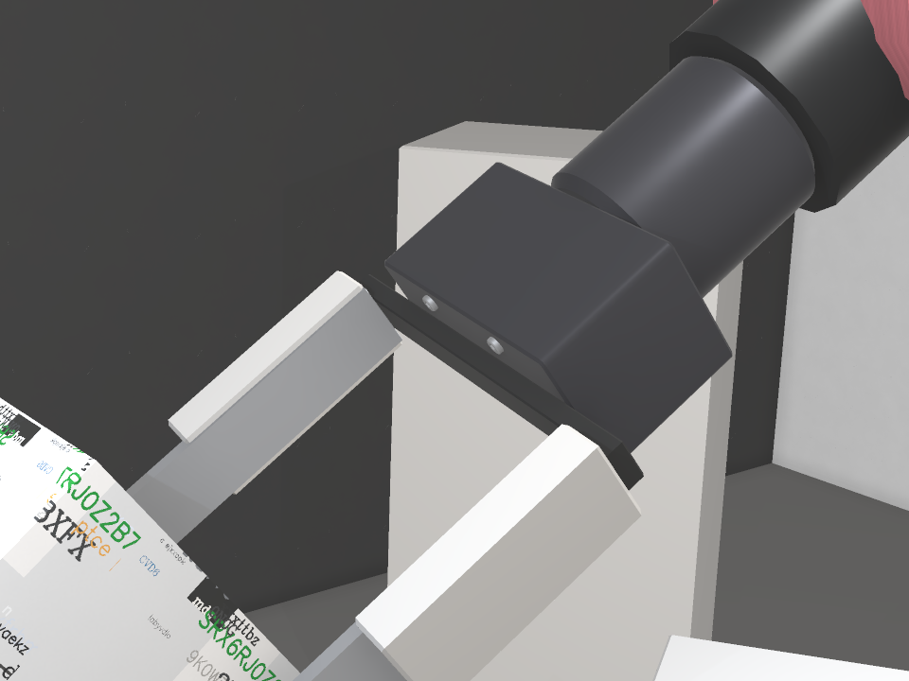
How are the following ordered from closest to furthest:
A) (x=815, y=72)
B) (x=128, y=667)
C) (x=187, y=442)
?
(x=128, y=667)
(x=815, y=72)
(x=187, y=442)

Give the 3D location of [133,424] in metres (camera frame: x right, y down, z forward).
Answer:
(-0.632, 0.165, 3.121)

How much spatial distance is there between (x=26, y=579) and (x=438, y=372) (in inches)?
83.96

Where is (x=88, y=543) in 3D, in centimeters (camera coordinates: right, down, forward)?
(-7.7, 4.3, 33.2)

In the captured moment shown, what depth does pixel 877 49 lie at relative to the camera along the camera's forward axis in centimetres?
41.8

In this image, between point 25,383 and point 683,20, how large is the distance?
1852mm

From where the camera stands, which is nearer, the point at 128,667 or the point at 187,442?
the point at 128,667

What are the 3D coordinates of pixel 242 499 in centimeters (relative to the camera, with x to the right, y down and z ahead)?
(-44.5, 33.6, 333.2)

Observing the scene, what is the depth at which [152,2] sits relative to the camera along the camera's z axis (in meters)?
2.947

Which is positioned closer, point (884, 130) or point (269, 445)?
point (884, 130)

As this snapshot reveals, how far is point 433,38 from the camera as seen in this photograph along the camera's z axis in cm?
338.6

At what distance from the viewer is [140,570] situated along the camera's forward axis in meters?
0.341

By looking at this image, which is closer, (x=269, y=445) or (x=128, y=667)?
(x=128, y=667)

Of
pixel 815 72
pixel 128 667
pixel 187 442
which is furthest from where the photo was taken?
pixel 187 442

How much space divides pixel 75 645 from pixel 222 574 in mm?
3064

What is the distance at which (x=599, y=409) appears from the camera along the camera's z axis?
396mm

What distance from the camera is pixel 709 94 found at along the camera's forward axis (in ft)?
1.379

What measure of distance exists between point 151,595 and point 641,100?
0.191 m

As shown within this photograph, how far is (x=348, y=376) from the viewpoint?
1.537 feet

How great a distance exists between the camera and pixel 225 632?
359 mm

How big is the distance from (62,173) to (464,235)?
258.9cm

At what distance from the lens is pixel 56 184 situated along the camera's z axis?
290.3 cm
